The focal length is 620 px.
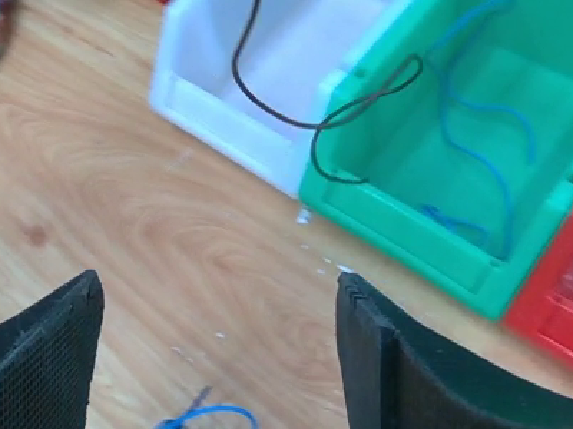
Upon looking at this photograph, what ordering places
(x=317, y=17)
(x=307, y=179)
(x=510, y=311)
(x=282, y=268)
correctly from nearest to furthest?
1. (x=510, y=311)
2. (x=307, y=179)
3. (x=282, y=268)
4. (x=317, y=17)

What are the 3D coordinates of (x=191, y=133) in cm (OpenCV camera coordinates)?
(-6.5, -5.4, 41.1)

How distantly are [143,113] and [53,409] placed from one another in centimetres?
34.2

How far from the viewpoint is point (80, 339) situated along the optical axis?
0.402 ft

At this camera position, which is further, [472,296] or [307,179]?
[307,179]

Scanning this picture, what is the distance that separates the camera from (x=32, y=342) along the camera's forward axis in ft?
0.313

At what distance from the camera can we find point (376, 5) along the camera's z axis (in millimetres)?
436

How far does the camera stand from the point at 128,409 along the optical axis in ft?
1.086

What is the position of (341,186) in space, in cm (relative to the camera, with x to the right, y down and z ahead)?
(2.8, -1.5, 32.6)

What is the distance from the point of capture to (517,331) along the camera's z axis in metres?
0.292

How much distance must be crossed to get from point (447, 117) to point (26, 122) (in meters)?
0.294

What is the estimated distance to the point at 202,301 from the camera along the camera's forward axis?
35.4 centimetres

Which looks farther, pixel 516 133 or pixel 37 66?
pixel 37 66

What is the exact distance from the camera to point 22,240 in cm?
39.1

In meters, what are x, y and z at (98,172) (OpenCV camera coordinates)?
(-0.127, -0.028, 0.407)

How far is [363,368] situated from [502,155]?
286mm

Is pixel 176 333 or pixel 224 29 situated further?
pixel 224 29

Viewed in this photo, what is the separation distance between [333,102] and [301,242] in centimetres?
9.0

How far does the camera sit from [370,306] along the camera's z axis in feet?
0.388

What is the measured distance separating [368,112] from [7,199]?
9.81 inches

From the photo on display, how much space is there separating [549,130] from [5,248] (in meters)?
0.346

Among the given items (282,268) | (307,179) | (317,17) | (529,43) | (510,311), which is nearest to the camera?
(510,311)

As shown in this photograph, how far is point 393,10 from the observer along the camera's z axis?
0.330 m
